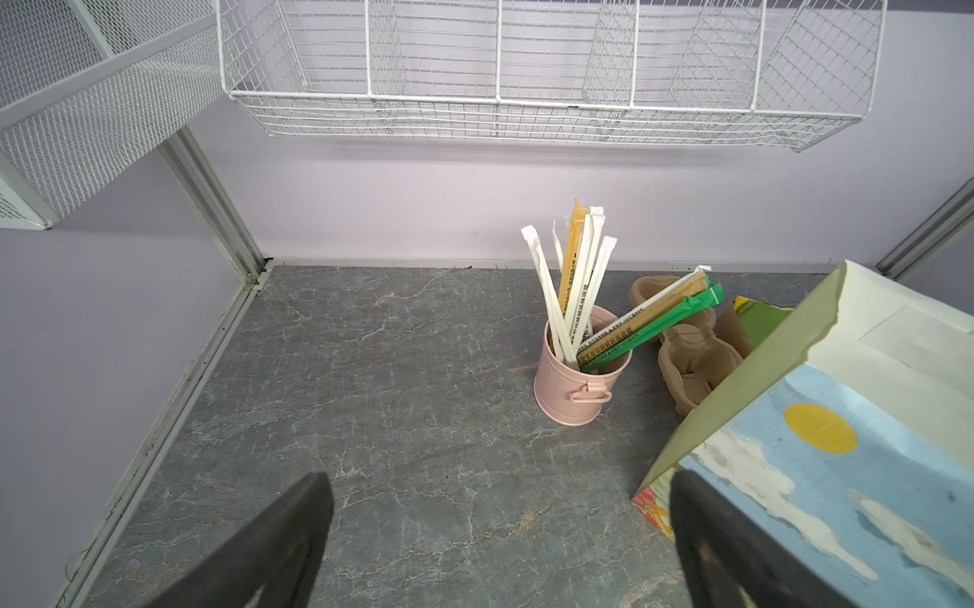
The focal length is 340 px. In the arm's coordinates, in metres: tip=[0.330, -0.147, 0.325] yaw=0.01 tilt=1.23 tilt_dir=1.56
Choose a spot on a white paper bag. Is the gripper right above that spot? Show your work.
White paper bag: pixel (843, 474)
Where the gripper would land: (474, 607)
Gap right in the picture ≈ 0.197 m
Gap up in the picture ≈ 0.034 m
Picture right, in the arm's axes = (cos(yaw), sin(yaw)) = (cos(0.01), sin(0.01)) = (1.000, 0.010)
Picture up, in the arm's axes = (-sin(yaw), cos(yaw)) = (-0.010, 1.000)
Move = gap right × picture right + gap up × picture up = 0.197 × (1.000, 0.010) + 0.034 × (-0.010, 1.000) = (0.197, 0.036) m
New position = tip + move = (0.330, -0.147) + (0.197, 0.036) = (0.527, -0.111) m
Distance to move = √(0.197² + 0.036²) = 0.200 m
Lined up (within 0.02 m)? 0.200 ≥ 0.02, so no
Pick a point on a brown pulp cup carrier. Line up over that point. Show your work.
Brown pulp cup carrier: pixel (685, 363)
Where the gripper would land: (474, 607)
Gap right in the picture ≈ 0.276 m
Gap up in the picture ≈ 0.230 m
Picture right, in the arm's axes = (cos(yaw), sin(yaw)) = (cos(0.01), sin(0.01)) = (1.000, 0.010)
Picture up, in the arm's axes = (-sin(yaw), cos(yaw)) = (-0.010, 1.000)
Move = gap right × picture right + gap up × picture up = 0.276 × (1.000, 0.010) + 0.230 × (-0.010, 1.000) = (0.274, 0.233) m
New position = tip + move = (0.330, -0.147) + (0.274, 0.233) = (0.604, 0.086) m
Distance to move = √(0.274² + 0.233²) = 0.360 m
Lined up before moving (within 0.02 m)? 0.360 ≥ 0.02, so no
